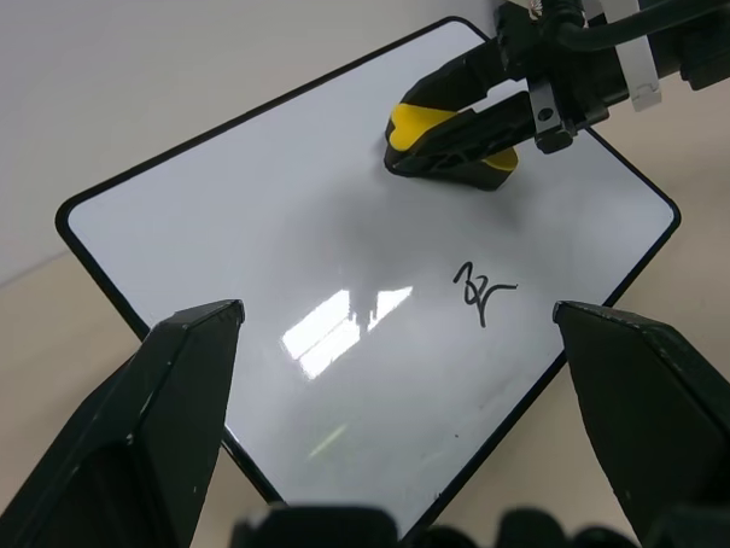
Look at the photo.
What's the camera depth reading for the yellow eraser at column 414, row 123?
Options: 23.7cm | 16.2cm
23.7cm

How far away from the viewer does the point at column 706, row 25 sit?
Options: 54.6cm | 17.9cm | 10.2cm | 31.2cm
17.9cm

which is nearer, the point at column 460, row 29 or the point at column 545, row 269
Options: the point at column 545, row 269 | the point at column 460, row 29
the point at column 545, row 269

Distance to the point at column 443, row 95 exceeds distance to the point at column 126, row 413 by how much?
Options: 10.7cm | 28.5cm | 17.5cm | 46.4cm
17.5cm

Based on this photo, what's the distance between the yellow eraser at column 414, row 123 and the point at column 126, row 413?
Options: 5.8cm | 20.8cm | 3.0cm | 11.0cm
20.8cm

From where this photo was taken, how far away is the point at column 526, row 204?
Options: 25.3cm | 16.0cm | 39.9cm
25.3cm

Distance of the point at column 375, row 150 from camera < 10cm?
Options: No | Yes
No

